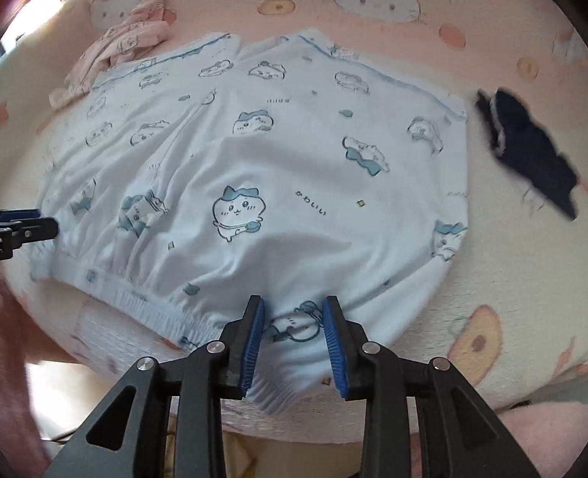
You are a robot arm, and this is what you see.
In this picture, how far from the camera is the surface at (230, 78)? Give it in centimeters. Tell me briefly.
Maybe 19.8 cm.
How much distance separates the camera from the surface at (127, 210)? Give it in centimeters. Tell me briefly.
It's about 12.9 cm away.
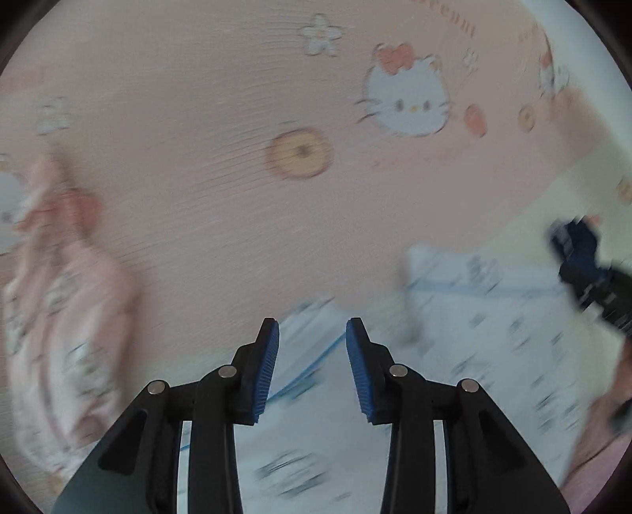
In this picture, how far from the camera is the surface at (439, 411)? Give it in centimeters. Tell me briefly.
Maybe 6.2 cm.
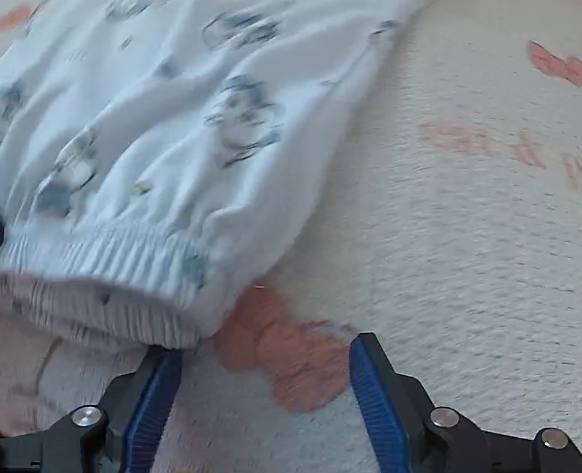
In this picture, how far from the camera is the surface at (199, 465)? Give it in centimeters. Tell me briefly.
Maybe 10.1 cm.
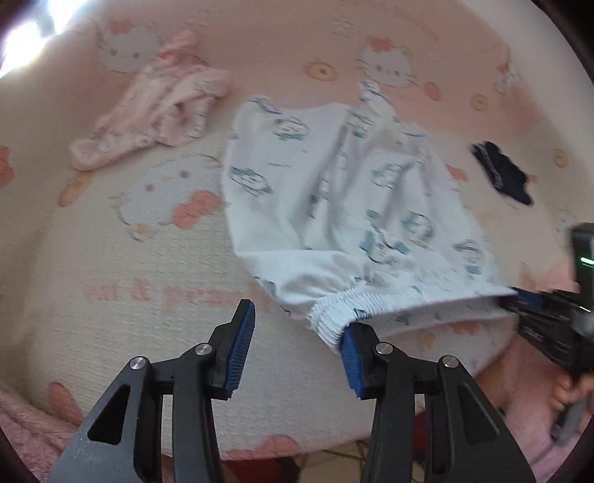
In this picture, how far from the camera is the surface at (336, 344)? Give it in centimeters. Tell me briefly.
Maybe 9.2 cm.
